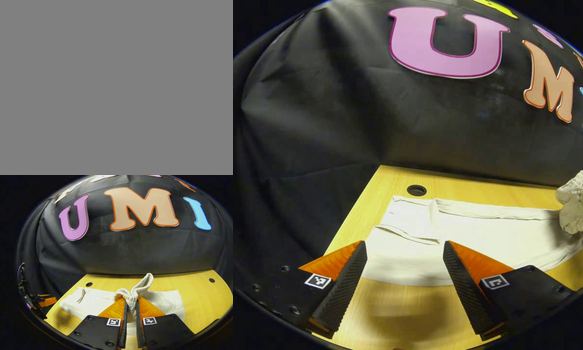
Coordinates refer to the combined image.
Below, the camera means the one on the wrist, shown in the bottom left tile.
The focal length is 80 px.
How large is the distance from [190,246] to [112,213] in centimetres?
49.8

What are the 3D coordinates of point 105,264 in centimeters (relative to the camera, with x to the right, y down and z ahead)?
(-7.3, 1.4, 53.3)

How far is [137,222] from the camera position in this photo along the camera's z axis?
1.114ft

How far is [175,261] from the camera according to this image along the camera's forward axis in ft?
1.25

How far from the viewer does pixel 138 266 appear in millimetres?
478

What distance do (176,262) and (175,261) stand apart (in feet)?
0.06

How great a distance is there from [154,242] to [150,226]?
10.5 centimetres

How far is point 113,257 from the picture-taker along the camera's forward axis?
490mm

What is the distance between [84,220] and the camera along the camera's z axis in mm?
375

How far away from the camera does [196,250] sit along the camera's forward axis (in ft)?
0.94

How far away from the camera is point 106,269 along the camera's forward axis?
560 millimetres

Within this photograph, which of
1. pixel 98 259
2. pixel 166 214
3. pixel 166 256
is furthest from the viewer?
pixel 98 259

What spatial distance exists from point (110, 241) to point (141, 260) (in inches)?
8.66

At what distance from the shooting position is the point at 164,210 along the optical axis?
0.26 m

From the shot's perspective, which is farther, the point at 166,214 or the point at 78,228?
the point at 78,228

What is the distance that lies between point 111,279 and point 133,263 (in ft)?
0.60

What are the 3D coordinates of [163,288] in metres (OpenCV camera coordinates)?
(0.214, 0.140, 0.297)

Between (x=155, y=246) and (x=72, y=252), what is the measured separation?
1.876ft

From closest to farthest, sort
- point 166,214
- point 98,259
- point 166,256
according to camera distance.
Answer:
point 166,214 → point 166,256 → point 98,259

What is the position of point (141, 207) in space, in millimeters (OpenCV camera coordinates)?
(108, -321, 285)

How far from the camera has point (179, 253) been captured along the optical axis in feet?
1.14

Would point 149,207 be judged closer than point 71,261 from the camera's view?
Yes

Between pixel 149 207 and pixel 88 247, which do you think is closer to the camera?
pixel 149 207
